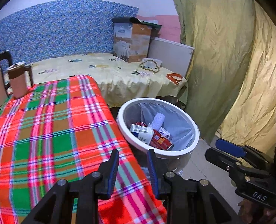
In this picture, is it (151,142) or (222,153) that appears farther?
(151,142)

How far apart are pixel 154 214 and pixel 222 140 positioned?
16.3 centimetres

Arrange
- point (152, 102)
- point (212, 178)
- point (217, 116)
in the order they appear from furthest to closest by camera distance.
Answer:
point (217, 116)
point (212, 178)
point (152, 102)

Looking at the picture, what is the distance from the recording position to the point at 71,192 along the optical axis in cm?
5.1

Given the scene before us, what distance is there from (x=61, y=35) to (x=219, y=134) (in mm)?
2057

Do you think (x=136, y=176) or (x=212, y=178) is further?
(x=212, y=178)

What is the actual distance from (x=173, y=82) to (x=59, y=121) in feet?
2.987

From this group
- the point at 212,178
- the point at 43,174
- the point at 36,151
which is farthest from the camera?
the point at 212,178

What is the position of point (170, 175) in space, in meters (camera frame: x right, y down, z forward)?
(0.025, 0.046, 0.073)

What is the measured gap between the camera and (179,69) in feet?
3.708

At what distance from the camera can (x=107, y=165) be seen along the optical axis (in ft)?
0.287

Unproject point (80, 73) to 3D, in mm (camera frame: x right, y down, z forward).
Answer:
(-413, -289, 731)

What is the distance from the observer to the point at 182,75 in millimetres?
1118

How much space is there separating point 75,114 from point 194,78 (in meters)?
1.074

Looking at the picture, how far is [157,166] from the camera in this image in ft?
0.282

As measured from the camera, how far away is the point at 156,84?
2.827ft

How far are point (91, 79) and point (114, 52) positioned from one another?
1.172 meters

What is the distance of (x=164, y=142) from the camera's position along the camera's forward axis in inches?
12.64

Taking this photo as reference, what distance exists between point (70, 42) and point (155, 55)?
108.5 cm

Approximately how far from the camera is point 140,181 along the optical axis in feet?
0.566

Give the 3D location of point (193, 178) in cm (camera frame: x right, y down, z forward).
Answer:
(44.4, 49.8, 71.3)

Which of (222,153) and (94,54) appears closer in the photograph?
(222,153)

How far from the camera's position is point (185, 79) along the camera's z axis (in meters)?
1.110
